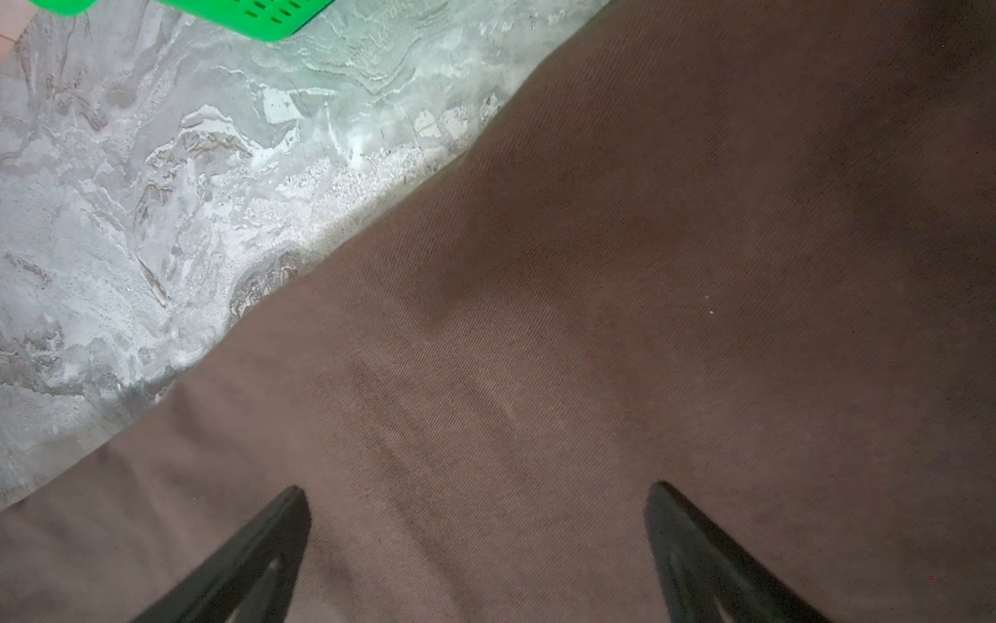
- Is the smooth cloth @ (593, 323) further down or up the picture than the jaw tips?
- In the picture, the smooth cloth @ (593, 323) appears further up.
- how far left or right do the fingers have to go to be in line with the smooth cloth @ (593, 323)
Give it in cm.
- Maybe 5.2 cm to the right.
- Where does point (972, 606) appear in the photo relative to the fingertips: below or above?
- In the photo, point (972, 606) is below the fingertips.
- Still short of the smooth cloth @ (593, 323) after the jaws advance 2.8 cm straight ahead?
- yes
